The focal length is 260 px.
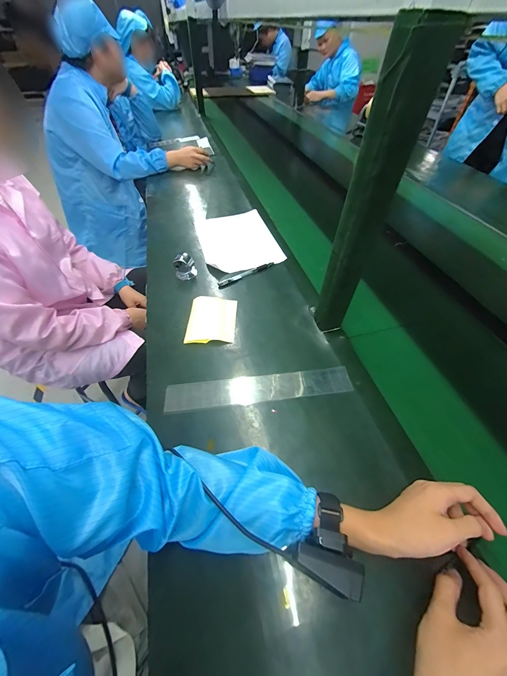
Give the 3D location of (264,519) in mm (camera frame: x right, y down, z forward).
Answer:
(12, 197, 284)

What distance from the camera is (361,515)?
0.298 metres

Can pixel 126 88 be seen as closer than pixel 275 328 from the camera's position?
No

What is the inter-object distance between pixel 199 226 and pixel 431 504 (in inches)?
34.20

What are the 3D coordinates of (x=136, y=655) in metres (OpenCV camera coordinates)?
(-0.162, 0.440, 0.363)

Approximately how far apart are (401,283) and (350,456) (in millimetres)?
521

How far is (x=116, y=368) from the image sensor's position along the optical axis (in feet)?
2.439

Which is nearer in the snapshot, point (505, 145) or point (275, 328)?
point (275, 328)

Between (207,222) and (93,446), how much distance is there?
2.566ft

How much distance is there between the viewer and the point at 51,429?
21.4 cm

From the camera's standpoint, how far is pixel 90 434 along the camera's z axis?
230 mm

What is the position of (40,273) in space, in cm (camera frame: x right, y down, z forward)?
(-51.7, -15.8, 63.7)

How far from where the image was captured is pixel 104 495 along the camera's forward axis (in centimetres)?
22.5

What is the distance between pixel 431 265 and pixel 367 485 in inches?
23.71

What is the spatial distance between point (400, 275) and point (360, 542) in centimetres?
63.8

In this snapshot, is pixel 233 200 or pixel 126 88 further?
pixel 126 88

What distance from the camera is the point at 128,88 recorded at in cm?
125.0

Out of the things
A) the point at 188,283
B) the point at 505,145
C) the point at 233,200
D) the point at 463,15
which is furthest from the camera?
the point at 505,145

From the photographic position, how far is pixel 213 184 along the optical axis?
1.044 meters

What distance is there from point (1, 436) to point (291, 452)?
0.329 meters

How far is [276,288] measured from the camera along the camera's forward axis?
618 millimetres

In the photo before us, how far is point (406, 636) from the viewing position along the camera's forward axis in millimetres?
265

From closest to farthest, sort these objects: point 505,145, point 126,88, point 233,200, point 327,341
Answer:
point 327,341, point 233,200, point 126,88, point 505,145
